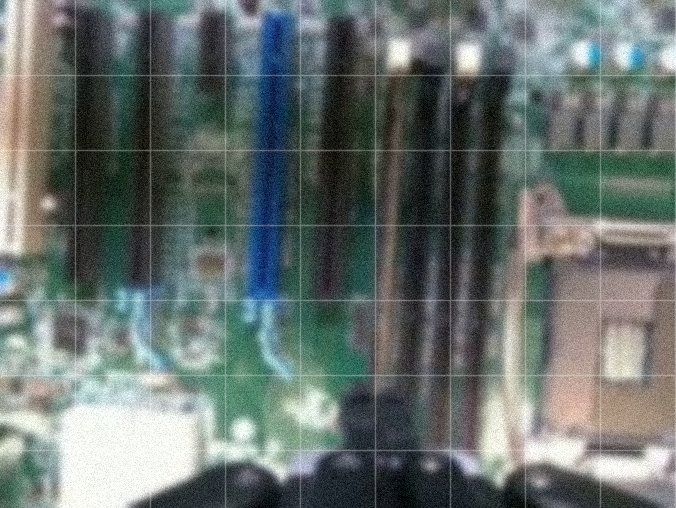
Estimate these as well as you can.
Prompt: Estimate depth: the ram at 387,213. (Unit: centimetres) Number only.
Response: 20

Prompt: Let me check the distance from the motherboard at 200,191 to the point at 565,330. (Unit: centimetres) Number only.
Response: 13

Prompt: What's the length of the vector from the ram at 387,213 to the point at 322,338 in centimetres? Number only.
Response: 5

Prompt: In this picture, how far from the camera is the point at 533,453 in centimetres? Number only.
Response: 20

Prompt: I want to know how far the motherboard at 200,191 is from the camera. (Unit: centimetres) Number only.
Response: 21

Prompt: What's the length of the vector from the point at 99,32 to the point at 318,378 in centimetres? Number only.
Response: 13

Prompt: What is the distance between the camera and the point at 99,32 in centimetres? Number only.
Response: 20

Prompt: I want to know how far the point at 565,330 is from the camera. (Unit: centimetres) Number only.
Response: 20

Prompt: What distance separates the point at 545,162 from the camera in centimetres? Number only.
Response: 20

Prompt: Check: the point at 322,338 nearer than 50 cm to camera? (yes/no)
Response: Yes.

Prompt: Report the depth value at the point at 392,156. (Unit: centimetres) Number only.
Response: 20

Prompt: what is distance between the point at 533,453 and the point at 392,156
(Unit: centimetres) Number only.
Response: 11

